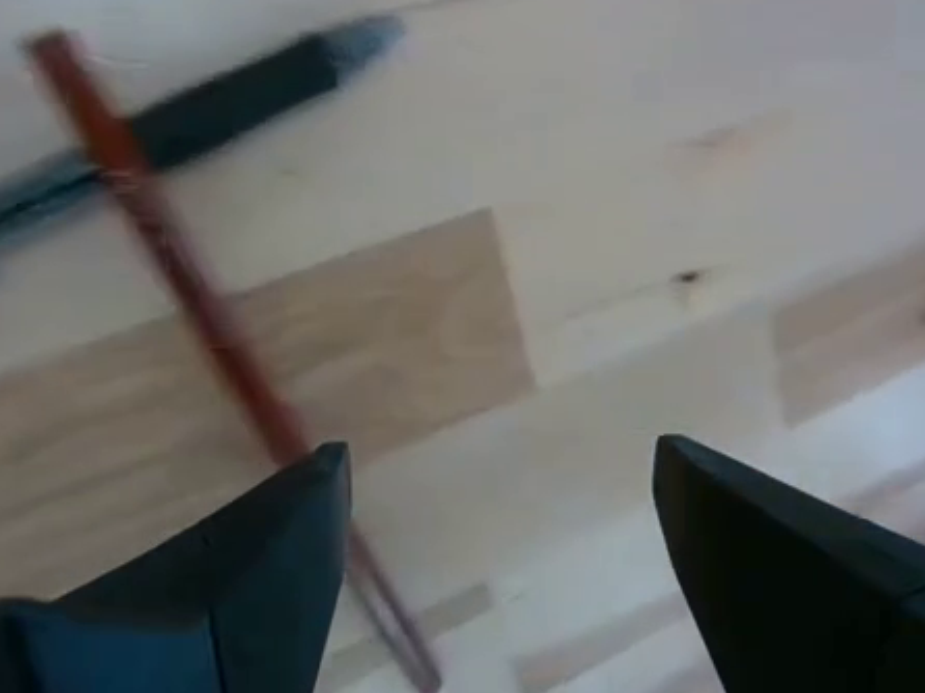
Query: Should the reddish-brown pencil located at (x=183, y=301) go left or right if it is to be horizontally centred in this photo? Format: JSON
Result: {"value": "right"}
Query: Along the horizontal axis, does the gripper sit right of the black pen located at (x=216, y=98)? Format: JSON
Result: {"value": true}
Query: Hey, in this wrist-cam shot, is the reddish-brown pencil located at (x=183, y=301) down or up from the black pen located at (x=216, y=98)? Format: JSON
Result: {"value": "down"}
